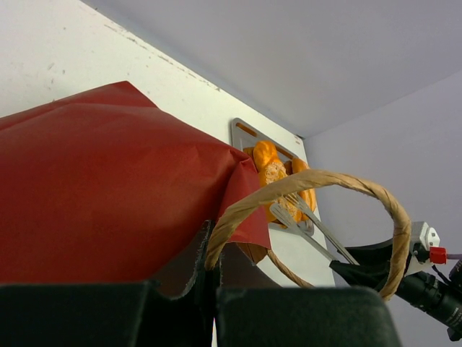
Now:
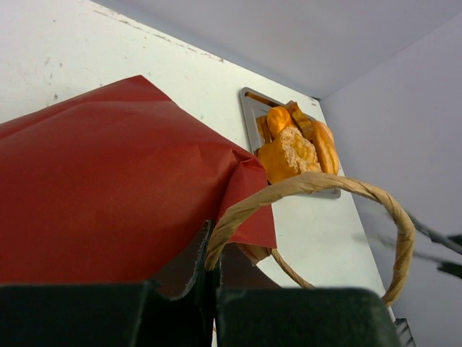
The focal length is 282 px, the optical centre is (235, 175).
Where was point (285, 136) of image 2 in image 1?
[270, 171]
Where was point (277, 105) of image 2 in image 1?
[265, 139]
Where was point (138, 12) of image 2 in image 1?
[146, 32]
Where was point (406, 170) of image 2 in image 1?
[376, 216]
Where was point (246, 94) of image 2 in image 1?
[237, 124]
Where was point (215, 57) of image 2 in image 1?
[212, 85]
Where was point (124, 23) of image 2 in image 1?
[131, 41]
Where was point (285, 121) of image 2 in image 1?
[270, 155]
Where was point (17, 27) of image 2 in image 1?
[27, 29]
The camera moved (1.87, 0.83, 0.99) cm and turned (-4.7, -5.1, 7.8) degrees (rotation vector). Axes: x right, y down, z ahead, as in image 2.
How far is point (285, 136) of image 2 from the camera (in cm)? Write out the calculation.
In image 1: (270, 171)
Lens distortion: small
Without the rotation = (270, 171) rotated by (4.7, 5.1, -7.8) degrees = (294, 141)
Shift in x = 294 − 285 = 9 px, too small to triangulate
Estimated depth ≈ 55.9 cm
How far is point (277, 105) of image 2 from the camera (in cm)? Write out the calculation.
In image 1: (265, 139)
Lens distortion: small
Without the rotation = (265, 139) rotated by (4.7, 5.1, -7.8) degrees = (284, 109)
Shift in x = 284 − 277 = 7 px, too small to triangulate
Estimated depth ≈ 74.0 cm
